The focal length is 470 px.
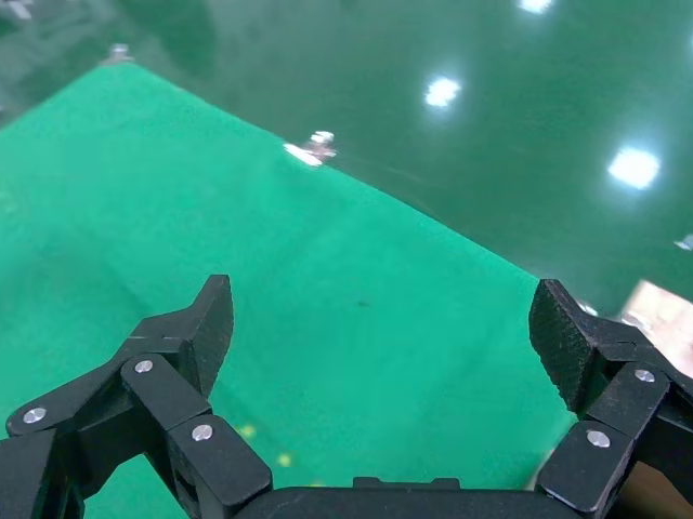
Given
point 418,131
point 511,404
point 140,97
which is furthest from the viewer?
point 140,97

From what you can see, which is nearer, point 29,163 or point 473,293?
point 473,293

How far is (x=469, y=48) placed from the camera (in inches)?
28.92

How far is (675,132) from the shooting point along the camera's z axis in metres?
0.56

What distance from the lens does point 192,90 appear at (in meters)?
0.90

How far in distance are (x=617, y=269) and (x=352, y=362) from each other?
12.06 inches

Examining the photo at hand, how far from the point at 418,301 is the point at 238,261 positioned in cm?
25.7

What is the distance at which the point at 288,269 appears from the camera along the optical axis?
61.8 centimetres

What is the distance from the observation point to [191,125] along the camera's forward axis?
84.0 cm

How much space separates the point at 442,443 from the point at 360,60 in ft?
2.06

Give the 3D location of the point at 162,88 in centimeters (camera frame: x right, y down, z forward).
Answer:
(-35.8, -33.5, 92.9)

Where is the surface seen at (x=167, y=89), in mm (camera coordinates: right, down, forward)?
(-348, -331, 924)

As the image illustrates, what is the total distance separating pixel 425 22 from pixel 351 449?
687 millimetres

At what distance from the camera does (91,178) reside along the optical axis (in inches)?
33.15

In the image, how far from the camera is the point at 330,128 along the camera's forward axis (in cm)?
73.6

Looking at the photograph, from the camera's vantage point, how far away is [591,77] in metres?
0.64

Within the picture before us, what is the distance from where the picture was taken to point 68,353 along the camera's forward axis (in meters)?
0.65

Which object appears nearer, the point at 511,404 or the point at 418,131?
the point at 511,404

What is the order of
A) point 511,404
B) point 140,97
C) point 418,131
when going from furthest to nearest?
point 140,97, point 418,131, point 511,404

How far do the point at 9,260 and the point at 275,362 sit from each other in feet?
1.79

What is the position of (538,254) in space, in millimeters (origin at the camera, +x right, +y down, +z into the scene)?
(220, -6, 536)

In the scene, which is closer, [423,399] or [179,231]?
[423,399]

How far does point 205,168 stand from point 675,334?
0.68 meters
